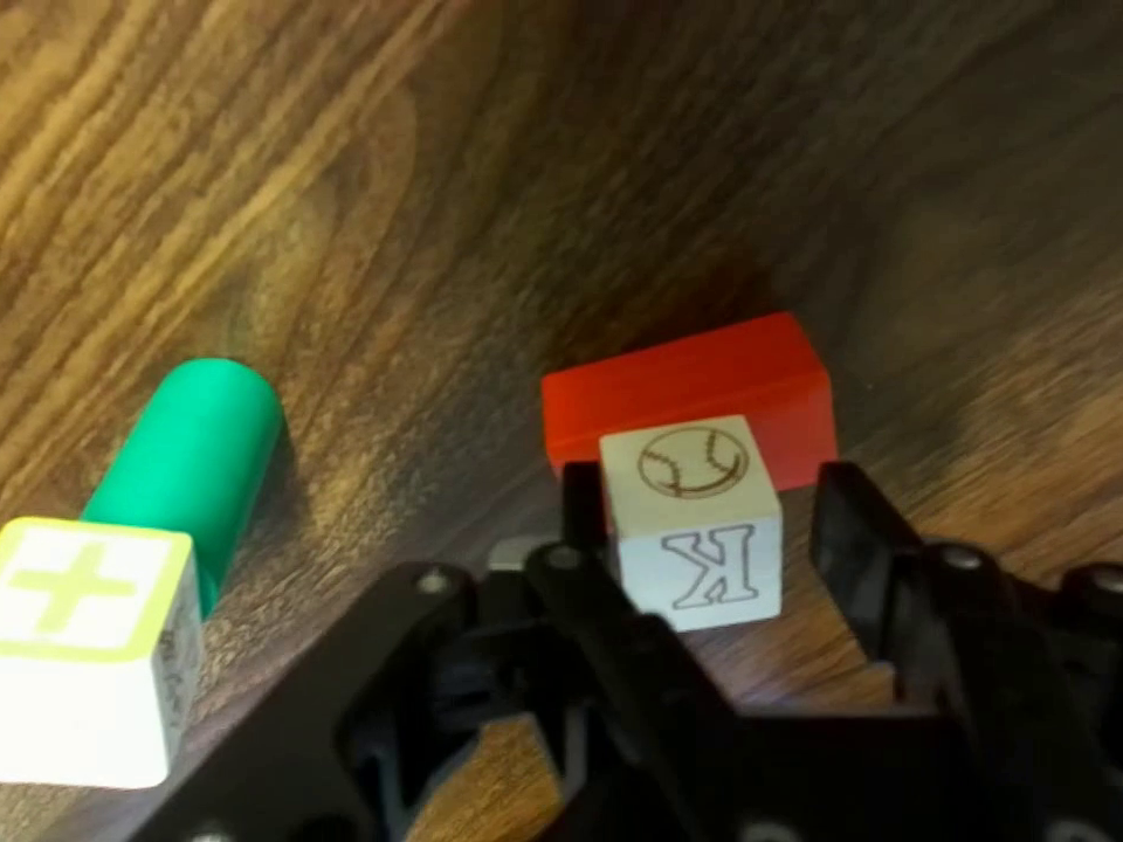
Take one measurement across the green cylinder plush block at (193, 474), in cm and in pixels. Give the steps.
Real span ~ 2.9 cm
Opposite edges: (129, 435), (254, 511)
Span in the image = sqrt((254 - 129)**2 + (511 - 435)**2) = 146 px
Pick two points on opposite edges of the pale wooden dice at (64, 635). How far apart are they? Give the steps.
Real span ~ 4.1 cm
Opposite edges: (57, 785), (70, 521)
Span in the image = sqrt((70 - 57)**2 + (785 - 521)**2) = 264 px
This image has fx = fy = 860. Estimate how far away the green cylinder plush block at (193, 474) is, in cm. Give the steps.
Depth = focal length * real span / span in the image = 860 * 2.9 / 146 = 17.1 cm
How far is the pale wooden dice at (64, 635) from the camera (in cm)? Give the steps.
Depth = focal length * real span / span in the image = 860 * 4.1 / 264 = 13.4 cm
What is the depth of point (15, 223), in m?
0.174
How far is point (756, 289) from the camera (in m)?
0.193
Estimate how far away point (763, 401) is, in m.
0.175
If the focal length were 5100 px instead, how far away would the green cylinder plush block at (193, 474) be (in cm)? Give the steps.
Depth = focal length * real span / span in the image = 5100 * 2.9 / 146 = 101.3 cm
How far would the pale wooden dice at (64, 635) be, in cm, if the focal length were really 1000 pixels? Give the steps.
Depth = focal length * real span / span in the image = 1000 * 4.1 / 264 = 15.5 cm
